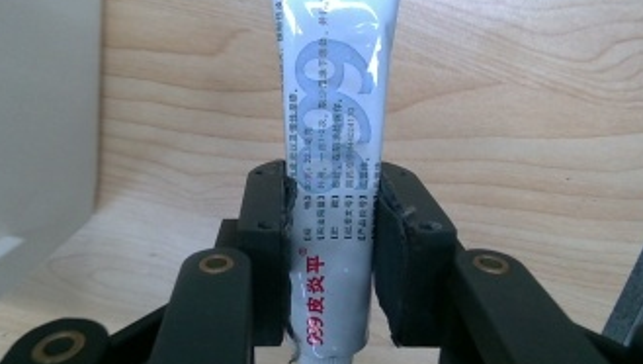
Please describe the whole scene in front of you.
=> Two black gripper fingers with brass-coloured rings at their joints are closed around a white tube with red and dark printed characters. Below is a light wood-grain surface. A pale, smooth object sits at the left, and a dark edge shows at the lower right.
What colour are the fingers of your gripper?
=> Your gripper's fingers are black.
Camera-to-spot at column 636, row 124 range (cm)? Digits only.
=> 18.7
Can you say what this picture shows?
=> It shows a robot gripper holding a tube with printed writing above a wooden surface.
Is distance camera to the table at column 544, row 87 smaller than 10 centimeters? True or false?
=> False.
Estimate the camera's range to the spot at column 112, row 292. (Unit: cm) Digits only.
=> 20.7
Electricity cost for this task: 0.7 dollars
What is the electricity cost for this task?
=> 0.7 dollars
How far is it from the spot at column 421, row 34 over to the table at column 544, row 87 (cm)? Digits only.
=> 5.6
